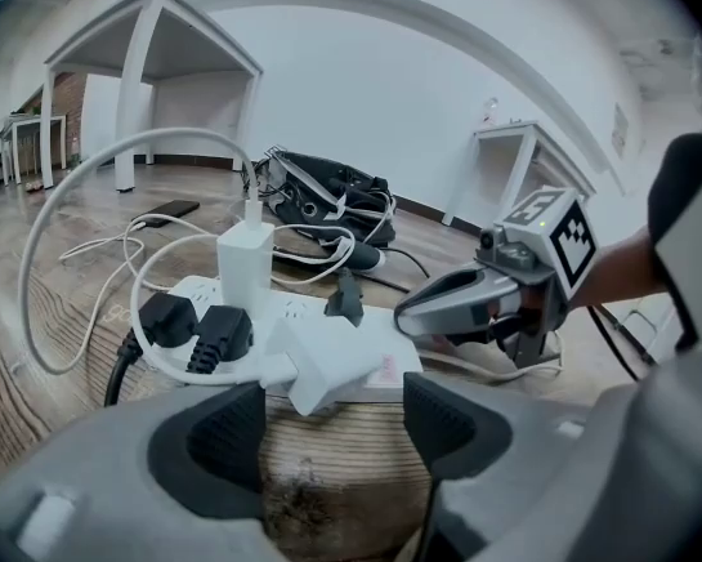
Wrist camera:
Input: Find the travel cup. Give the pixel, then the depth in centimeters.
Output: This photo doesn't show any travel cup.
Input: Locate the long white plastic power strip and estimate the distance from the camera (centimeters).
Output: (x=290, y=311), 16.6 cm
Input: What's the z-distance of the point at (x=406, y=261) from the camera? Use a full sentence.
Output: The z-distance from the camera to the point at (x=406, y=261) is 43.3 cm.
